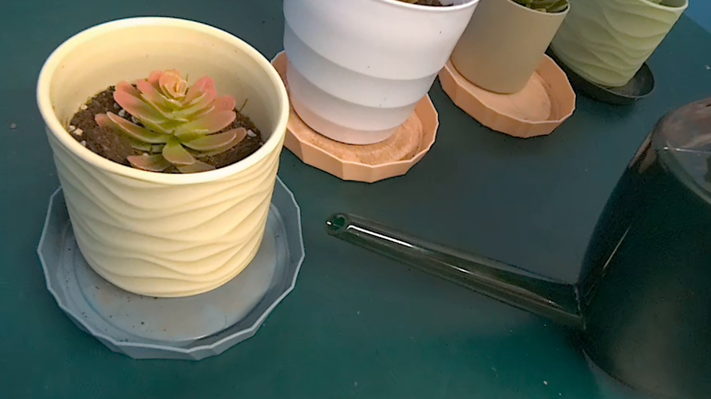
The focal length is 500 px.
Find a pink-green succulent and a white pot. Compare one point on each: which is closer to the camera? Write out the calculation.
Pink-green succulent: at (182, 114), depth ≈ 23.2 cm
White pot: at (370, 47), depth ≈ 29.5 cm
Comparison: 23.2 < 29.5
Closer to the camera: pink-green succulent
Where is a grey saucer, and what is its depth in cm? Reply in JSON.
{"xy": [103, 309], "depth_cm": 24.9}
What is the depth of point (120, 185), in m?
0.20
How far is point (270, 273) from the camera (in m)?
0.28
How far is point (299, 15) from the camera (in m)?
0.31
